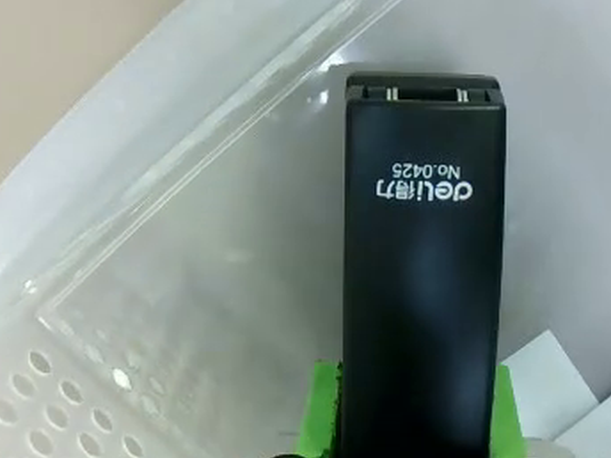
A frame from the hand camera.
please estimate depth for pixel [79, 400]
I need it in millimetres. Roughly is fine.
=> 174 millimetres.
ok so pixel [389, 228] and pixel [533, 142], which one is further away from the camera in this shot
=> Pixel [533, 142].
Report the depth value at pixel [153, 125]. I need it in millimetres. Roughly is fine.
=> 94 millimetres.
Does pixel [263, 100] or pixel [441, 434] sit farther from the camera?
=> Pixel [263, 100].
